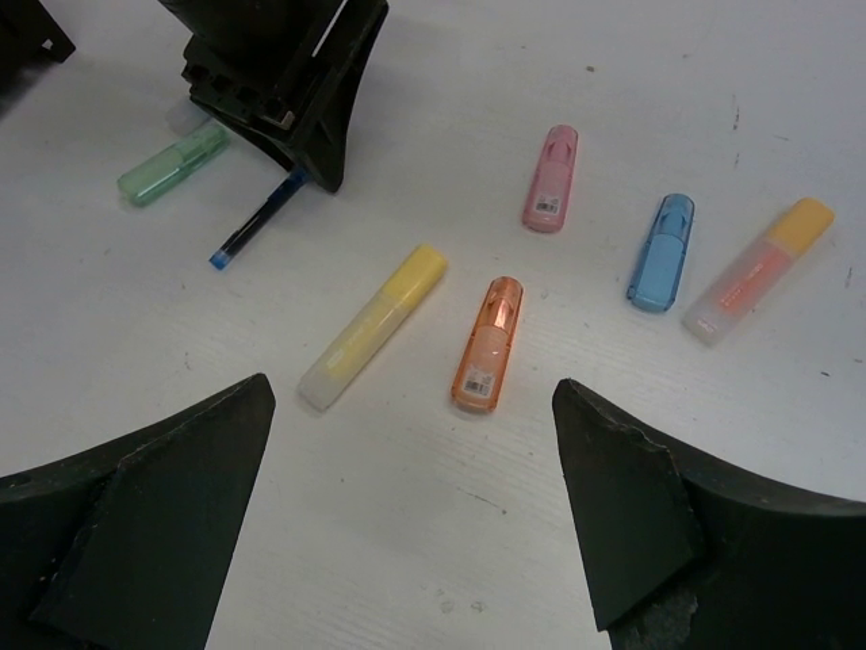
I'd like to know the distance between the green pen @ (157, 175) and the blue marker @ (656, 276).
~13.5 inches
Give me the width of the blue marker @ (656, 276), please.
~1.0 inches
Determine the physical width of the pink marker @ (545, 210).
~0.9 inches
